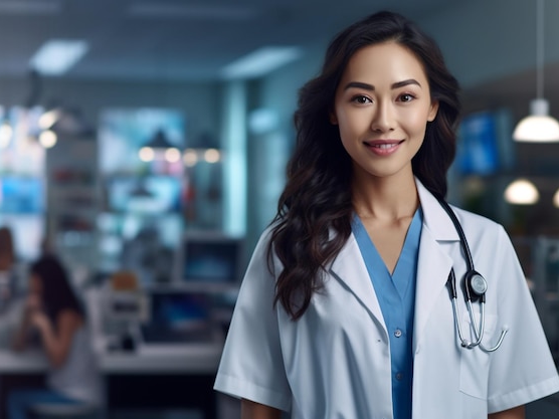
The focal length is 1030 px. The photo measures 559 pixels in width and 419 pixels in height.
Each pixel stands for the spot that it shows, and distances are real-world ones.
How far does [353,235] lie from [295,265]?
4.3 inches

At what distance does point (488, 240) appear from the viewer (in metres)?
1.59

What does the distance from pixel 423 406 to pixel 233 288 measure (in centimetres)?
425

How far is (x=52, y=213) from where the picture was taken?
7.85 metres

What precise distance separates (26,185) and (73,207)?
60 centimetres

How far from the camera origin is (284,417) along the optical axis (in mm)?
3742

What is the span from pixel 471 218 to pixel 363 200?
173mm

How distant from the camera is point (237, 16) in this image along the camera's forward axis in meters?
8.17

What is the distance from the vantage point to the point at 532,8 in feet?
20.3

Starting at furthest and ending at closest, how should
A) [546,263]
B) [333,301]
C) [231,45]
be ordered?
1. [231,45]
2. [546,263]
3. [333,301]

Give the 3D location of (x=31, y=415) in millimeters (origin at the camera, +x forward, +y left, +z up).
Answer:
(4613, 1115, -927)

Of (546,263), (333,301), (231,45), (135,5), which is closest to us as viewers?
(333,301)

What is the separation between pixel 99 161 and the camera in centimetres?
858

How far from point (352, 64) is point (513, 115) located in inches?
276

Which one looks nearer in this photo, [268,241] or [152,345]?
[268,241]

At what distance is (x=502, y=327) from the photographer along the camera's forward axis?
1.57 m

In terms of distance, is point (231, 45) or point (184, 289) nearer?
point (184, 289)

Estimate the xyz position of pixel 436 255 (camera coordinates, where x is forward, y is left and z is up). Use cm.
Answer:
(157, -24, -7)

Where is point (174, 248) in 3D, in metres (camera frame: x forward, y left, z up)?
(9.22, 0.94, -0.35)

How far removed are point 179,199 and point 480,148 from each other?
2882 millimetres

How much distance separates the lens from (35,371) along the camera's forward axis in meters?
5.45

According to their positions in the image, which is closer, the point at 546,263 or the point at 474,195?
the point at 546,263

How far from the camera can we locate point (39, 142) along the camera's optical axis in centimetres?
747
